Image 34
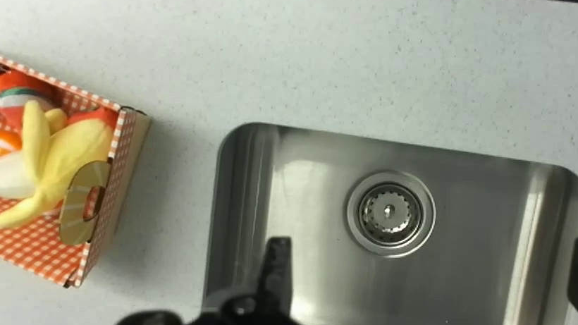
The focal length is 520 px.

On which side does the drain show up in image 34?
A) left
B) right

B

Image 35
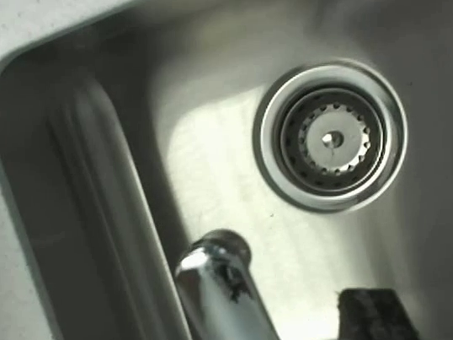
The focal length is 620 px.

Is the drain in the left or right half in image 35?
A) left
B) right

B

